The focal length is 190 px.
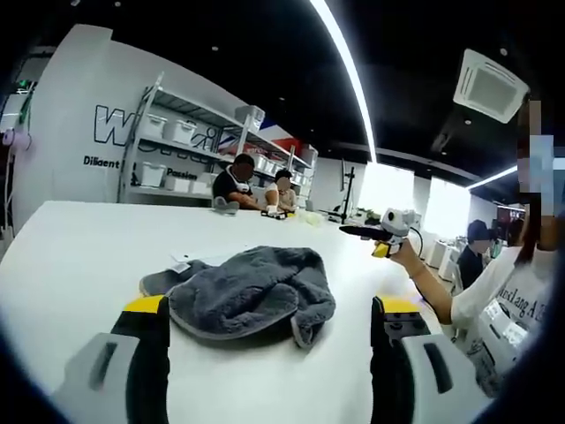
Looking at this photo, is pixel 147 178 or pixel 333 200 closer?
pixel 147 178

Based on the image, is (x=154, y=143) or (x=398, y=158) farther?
(x=398, y=158)

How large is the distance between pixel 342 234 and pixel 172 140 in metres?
1.889

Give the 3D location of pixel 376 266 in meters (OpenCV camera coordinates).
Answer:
(0.389, 0.203, 0.632)

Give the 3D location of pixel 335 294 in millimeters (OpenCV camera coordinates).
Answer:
(129, 177, 371)

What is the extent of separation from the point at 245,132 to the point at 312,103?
1659 mm

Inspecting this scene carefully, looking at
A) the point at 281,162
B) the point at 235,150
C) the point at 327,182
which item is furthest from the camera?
the point at 327,182

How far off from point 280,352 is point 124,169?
2.538 metres

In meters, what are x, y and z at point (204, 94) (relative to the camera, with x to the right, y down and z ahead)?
(-1.189, -1.975, 2.434)

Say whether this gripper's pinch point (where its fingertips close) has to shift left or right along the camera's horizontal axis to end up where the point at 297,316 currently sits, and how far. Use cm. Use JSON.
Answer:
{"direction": "right", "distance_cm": 2.9}

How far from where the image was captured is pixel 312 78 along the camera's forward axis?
2.332 m

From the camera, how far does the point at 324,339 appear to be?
220 mm

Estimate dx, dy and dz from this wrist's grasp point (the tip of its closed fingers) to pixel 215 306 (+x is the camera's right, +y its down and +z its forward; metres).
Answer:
(-0.066, 0.053, 0.058)

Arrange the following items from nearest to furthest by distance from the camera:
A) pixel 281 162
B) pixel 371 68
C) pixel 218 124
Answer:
pixel 371 68 → pixel 218 124 → pixel 281 162

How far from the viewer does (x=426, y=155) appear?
370.9cm

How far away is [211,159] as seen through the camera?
2.770 meters

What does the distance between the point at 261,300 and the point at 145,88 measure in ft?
9.199

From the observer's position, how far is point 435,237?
4.305 metres

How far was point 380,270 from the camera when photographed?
1.908ft

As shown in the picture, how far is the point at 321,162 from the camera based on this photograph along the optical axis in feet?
20.879

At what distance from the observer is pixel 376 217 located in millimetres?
3788

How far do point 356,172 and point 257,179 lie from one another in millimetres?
3690

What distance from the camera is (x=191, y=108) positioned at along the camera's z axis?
1.943 metres

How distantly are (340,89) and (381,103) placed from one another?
840mm

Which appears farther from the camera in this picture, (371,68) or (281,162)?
(281,162)

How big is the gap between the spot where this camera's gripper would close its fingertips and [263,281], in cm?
12.1

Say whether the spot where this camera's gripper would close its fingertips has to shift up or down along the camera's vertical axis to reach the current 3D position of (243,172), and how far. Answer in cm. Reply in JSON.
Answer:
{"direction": "up", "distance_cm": 45.0}
